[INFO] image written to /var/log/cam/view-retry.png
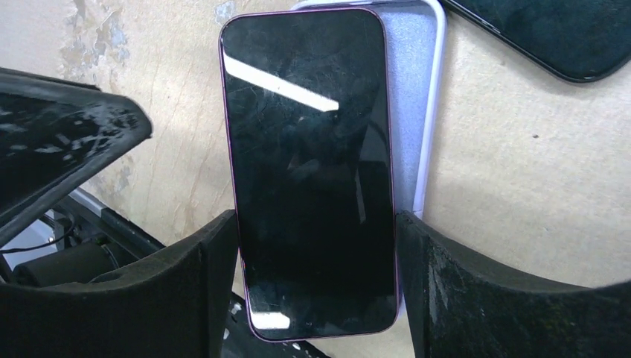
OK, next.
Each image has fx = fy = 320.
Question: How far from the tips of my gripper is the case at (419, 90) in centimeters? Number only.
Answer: 7.2

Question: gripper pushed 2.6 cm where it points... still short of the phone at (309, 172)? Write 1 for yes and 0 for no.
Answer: 0

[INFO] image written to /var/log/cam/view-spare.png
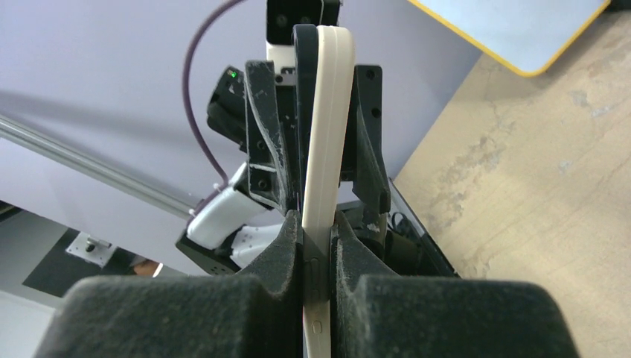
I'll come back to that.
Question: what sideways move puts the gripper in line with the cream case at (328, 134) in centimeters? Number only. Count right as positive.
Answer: +0.4

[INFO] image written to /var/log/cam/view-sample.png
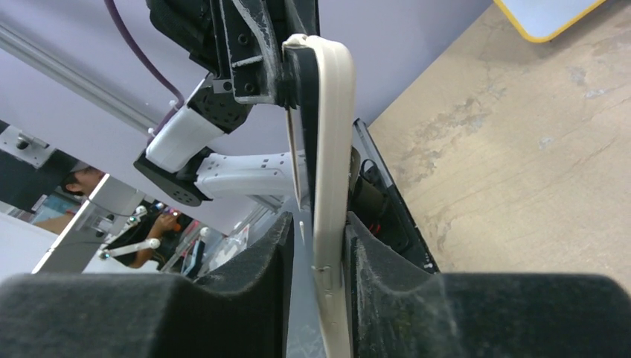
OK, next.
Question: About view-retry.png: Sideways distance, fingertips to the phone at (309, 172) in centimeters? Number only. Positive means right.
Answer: -0.4

